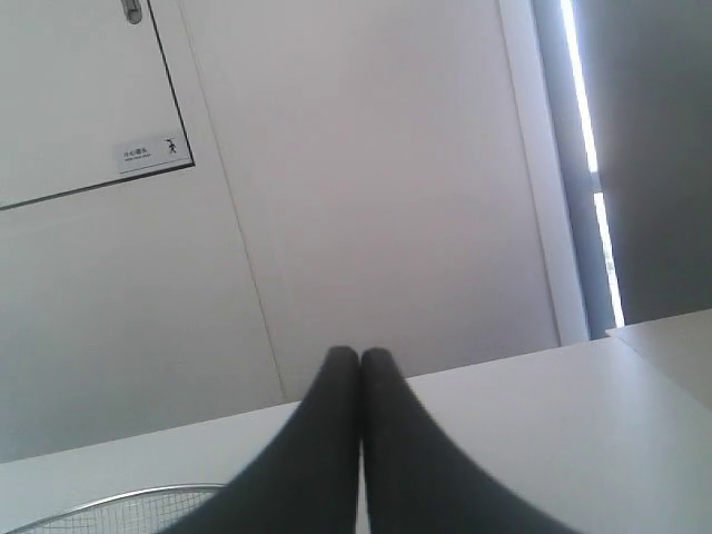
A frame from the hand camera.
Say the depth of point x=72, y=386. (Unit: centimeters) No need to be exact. 117
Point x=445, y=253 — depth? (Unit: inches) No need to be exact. 43
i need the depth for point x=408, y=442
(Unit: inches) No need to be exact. 3
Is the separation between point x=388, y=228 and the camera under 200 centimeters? Yes.
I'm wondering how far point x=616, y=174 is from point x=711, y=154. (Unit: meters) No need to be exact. 0.16
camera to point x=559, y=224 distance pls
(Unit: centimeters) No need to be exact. 109
